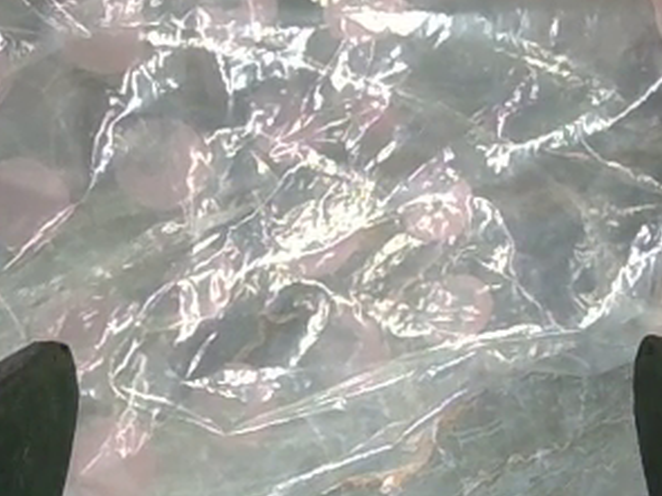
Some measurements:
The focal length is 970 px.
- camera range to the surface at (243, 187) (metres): 0.304
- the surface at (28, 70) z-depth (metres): 0.266
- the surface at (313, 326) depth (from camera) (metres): 0.324
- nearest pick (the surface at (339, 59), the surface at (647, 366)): surface at (647, 366)
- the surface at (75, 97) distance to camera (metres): 0.274
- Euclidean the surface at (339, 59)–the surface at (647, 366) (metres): 0.188
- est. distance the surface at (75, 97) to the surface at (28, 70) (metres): 0.015
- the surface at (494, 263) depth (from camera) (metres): 0.351
